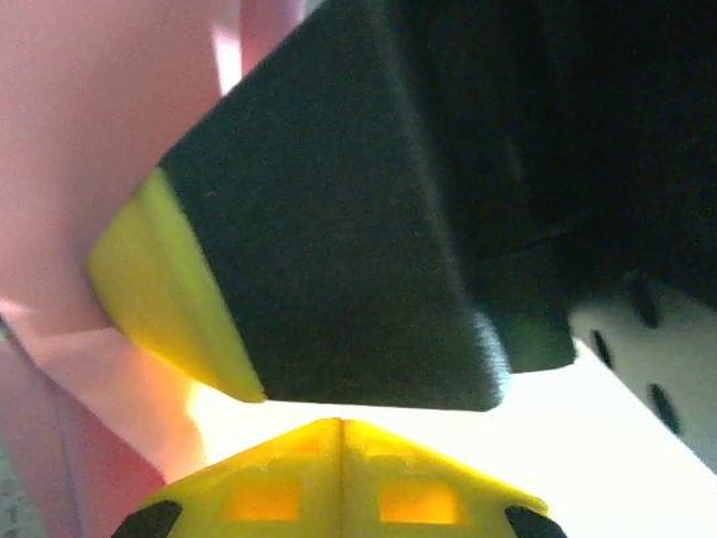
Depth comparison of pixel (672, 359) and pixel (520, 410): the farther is pixel (520, 410).
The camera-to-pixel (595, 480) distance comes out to 18.5 cm.
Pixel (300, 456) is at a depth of 7.6 cm.
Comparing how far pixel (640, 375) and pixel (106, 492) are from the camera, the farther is pixel (106, 492).
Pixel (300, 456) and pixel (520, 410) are 10.7 cm apart.
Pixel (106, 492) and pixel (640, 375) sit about 8.9 cm from each other.
